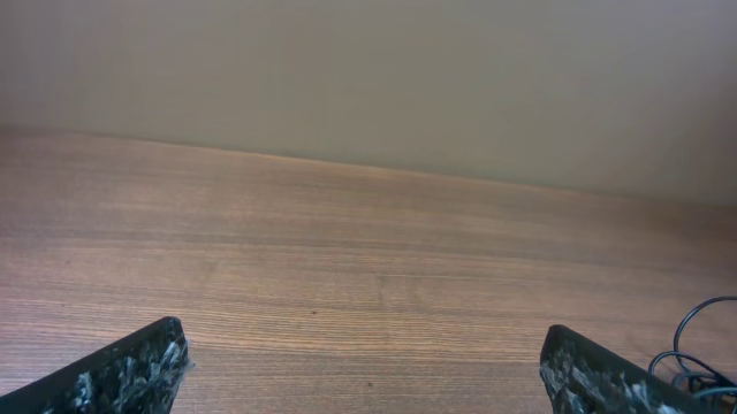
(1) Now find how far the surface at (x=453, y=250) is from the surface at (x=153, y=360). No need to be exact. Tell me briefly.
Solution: Roughly 40 cm.
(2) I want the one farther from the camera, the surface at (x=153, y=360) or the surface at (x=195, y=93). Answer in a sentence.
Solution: The surface at (x=195, y=93) is further.
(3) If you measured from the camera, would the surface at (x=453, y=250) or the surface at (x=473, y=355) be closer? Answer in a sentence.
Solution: It looks like the surface at (x=473, y=355) is nearer.
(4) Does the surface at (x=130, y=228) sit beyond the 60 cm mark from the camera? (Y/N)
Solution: N
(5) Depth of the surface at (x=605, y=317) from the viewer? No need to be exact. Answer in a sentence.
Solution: The surface at (x=605, y=317) sits about 39 cm away.
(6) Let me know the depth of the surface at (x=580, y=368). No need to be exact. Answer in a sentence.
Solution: I'd estimate 8 cm.
